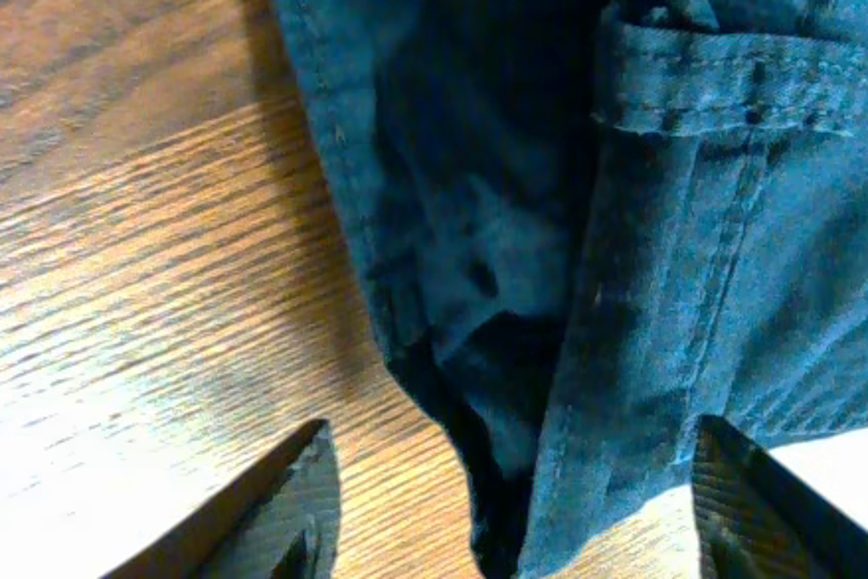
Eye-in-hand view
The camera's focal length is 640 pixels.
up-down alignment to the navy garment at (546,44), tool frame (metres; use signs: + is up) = 0.05
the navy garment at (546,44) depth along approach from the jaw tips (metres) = 0.03
